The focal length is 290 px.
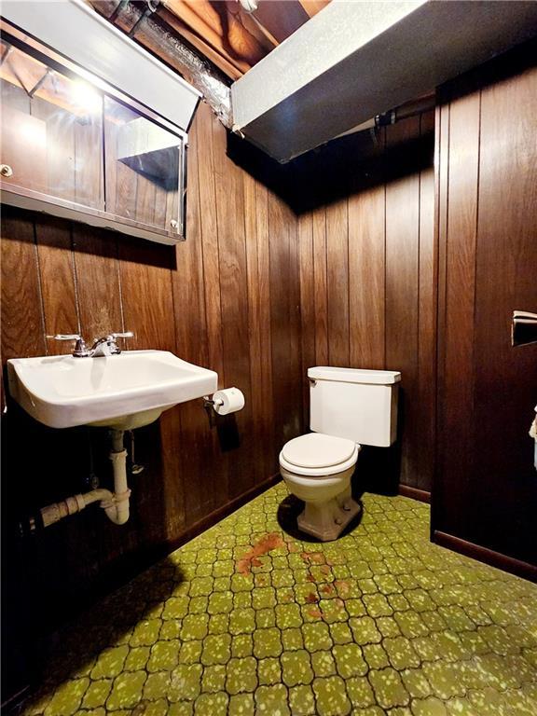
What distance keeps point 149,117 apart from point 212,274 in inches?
25.1

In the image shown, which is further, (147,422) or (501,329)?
(501,329)

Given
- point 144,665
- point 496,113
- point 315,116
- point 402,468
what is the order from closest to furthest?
point 144,665 → point 496,113 → point 315,116 → point 402,468

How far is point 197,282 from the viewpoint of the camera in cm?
142

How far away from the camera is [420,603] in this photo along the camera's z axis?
1.06 m

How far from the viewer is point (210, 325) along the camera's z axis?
4.88ft

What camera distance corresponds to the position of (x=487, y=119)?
1.10 metres

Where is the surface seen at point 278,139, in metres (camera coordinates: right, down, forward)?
(0.05, -1.14, 1.53)

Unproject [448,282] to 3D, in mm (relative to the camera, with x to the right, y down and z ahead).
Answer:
(751, -317, 1217)

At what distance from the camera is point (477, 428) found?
120cm

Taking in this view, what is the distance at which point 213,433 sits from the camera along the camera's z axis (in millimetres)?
1525

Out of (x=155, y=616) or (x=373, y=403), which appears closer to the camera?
(x=155, y=616)

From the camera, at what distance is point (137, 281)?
1209mm

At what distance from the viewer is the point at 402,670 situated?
85 cm

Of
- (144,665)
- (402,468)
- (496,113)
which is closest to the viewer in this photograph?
(144,665)

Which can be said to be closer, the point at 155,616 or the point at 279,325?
the point at 155,616

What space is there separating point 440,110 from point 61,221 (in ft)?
4.98

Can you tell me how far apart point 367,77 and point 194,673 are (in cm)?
216

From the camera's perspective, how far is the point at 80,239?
1.05m

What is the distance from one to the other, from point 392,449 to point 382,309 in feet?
2.75

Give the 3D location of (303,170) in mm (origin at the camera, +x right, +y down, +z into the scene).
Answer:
(228, -1223, 1902)

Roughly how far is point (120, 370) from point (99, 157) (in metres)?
0.76

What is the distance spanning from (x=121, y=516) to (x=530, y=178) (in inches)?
74.9
